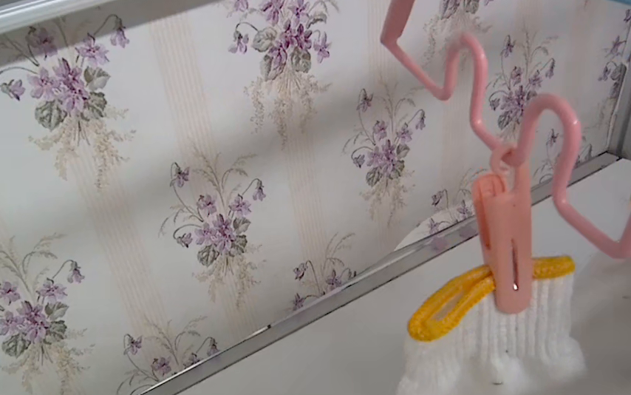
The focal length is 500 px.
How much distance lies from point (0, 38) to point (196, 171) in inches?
8.05

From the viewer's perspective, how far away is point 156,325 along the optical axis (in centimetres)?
52.1

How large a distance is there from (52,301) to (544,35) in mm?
674

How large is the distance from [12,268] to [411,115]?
476mm

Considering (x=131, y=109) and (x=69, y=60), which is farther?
(x=131, y=109)

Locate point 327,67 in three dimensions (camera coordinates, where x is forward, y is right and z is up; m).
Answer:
(0.552, 0.008, 0.128)

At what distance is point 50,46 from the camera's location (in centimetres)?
38.9

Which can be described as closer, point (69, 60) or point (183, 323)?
point (69, 60)

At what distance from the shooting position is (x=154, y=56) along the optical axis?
0.442m

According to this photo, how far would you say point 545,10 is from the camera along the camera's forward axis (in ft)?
2.280

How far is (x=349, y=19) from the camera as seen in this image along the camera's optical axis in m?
0.547

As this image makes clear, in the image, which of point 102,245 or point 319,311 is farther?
point 319,311

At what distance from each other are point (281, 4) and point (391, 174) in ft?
0.837

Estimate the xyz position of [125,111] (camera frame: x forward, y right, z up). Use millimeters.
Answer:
(442, -176, 73)

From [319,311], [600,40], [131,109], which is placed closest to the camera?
[131,109]

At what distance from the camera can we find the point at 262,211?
1.844 ft

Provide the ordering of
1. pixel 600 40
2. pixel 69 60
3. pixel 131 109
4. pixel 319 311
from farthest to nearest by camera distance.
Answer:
pixel 600 40 → pixel 319 311 → pixel 131 109 → pixel 69 60

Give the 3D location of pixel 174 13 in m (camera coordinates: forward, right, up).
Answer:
(0.441, -0.128, 0.151)

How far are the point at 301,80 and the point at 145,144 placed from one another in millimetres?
178

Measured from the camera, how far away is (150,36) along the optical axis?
17.14 inches

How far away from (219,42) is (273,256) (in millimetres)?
235

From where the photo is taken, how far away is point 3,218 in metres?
0.404

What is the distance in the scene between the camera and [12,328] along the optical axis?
1.429ft
